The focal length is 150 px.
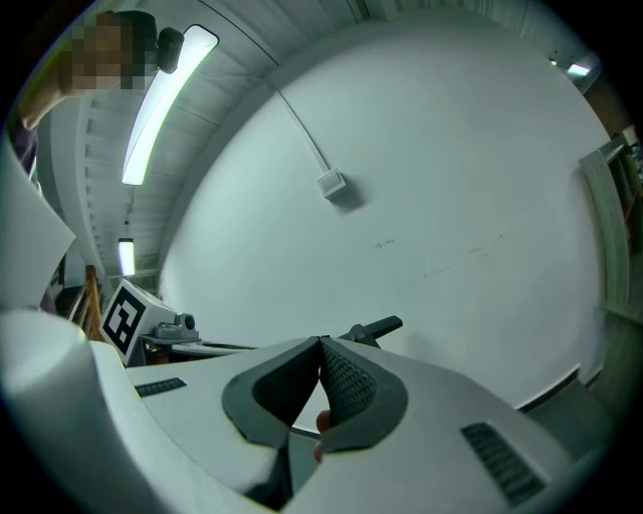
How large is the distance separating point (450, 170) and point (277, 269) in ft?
2.515

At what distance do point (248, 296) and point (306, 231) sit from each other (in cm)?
50.4

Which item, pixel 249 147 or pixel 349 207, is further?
pixel 249 147

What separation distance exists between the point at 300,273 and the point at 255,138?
84.2 cm

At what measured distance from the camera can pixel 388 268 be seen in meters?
0.471

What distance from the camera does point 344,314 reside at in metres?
0.546

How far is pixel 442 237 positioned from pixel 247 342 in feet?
3.637

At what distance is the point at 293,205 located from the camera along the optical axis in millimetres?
617

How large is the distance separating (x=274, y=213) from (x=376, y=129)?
548mm

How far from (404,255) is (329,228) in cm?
27.8

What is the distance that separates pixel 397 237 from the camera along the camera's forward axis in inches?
17.86

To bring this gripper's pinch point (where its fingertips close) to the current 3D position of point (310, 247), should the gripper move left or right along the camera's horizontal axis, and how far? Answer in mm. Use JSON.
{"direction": "left", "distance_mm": 34}

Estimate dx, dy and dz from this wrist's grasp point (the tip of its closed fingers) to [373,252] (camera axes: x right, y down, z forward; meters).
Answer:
(0.180, -0.076, 0.385)

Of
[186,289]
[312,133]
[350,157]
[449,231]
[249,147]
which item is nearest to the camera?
[449,231]

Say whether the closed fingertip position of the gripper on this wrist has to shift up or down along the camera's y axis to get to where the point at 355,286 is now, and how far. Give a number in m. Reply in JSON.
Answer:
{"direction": "down", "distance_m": 0.044}

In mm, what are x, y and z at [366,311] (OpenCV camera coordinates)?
(158, 186, 508)

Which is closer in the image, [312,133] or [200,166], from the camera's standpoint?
[312,133]

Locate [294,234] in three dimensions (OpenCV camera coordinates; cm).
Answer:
(-11.0, -10.4, 62.1)

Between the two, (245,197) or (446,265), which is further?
(245,197)

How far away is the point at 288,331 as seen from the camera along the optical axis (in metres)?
0.667

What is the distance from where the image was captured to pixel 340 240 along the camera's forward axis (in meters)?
0.539

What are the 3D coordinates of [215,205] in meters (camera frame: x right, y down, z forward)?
(-0.742, -0.379, 0.906)

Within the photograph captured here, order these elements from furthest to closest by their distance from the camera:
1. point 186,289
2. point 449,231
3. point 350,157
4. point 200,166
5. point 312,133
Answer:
point 186,289 > point 200,166 > point 312,133 > point 350,157 > point 449,231

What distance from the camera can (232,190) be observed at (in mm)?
812

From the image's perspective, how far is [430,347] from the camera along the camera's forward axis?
41.0 centimetres

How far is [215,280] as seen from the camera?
93.9cm

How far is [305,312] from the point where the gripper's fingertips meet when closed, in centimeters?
54.4
